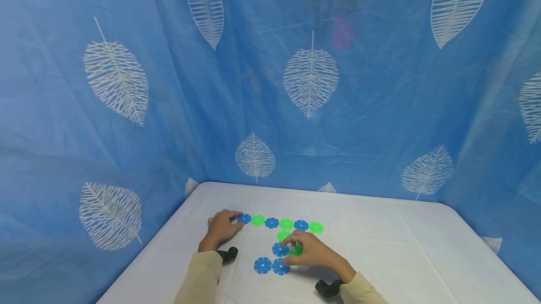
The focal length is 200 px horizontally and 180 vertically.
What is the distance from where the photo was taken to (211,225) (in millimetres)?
628

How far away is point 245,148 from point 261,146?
6.3 centimetres

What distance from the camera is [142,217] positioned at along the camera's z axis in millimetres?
591

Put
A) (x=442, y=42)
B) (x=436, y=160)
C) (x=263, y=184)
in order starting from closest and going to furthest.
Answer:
(x=442, y=42), (x=436, y=160), (x=263, y=184)

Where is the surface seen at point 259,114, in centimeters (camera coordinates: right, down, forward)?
(-3.3, -14.6, 69.2)

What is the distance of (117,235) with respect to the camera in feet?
1.60

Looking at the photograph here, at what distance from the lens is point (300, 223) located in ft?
2.18

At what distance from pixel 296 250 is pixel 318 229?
0.386 ft

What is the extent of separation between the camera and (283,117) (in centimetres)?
68.2

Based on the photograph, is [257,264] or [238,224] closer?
[257,264]

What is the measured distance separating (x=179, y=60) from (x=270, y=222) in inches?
25.60

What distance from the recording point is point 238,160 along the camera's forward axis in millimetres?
795

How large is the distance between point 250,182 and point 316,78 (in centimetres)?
52.8

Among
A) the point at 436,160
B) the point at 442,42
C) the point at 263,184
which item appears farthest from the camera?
the point at 263,184

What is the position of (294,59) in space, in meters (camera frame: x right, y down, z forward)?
(0.077, -0.305, 0.583)

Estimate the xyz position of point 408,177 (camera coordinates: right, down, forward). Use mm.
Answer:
(498, 99, 707)

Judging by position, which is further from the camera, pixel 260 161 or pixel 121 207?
pixel 260 161

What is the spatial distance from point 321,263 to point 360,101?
1.687ft

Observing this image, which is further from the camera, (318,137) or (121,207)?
(318,137)

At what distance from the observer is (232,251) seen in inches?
21.67

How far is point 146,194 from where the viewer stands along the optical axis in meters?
0.60

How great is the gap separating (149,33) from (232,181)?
2.068ft

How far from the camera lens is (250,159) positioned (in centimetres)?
79.3
